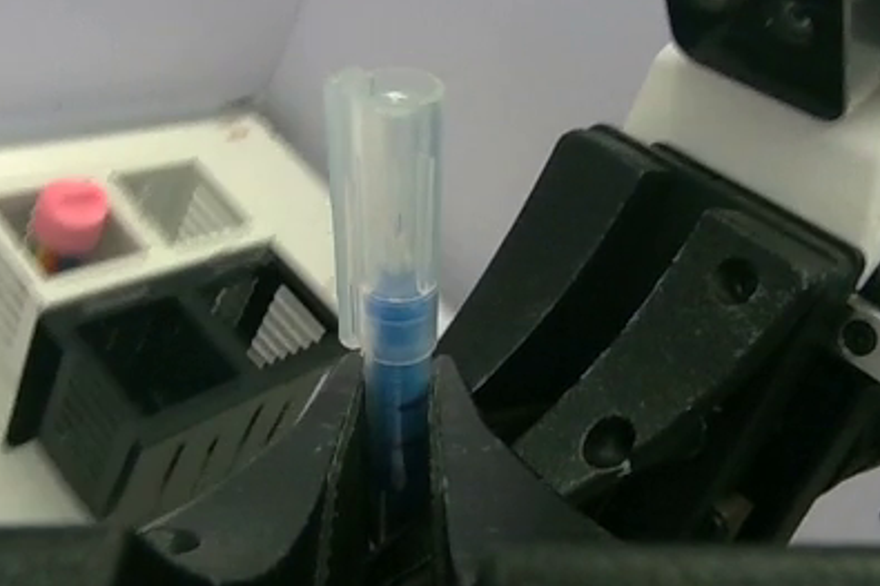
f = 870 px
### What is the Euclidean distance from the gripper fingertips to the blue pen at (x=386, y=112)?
6.5 cm

